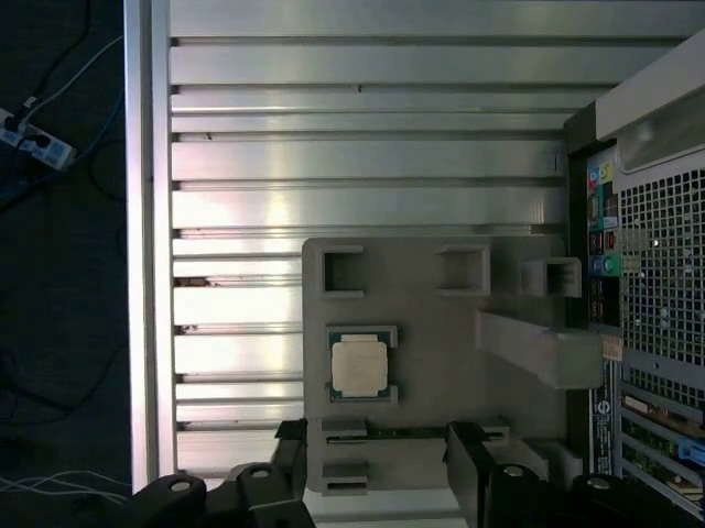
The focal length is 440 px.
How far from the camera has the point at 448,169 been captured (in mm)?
362

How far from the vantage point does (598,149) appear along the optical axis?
0.325 metres

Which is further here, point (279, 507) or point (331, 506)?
point (331, 506)

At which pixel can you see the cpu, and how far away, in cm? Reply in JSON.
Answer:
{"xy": [360, 366], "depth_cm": 33.9}

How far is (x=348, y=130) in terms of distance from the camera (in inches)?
14.17

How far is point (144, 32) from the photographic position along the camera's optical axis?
1.161 feet

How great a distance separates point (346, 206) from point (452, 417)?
0.194m

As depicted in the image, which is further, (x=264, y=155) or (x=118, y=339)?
(x=118, y=339)

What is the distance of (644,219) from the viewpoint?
0.927ft

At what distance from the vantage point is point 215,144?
356mm

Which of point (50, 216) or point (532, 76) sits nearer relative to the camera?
point (532, 76)

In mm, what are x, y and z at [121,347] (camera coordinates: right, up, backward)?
(-611, -206, -1145)

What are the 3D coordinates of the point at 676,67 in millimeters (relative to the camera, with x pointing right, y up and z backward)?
(177, 110, -235)

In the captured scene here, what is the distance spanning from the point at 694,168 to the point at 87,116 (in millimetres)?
1317

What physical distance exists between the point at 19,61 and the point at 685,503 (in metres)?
1.557

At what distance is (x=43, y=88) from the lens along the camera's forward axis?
3.742 ft

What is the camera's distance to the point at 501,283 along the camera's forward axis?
35.7cm

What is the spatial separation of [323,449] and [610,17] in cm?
43.3
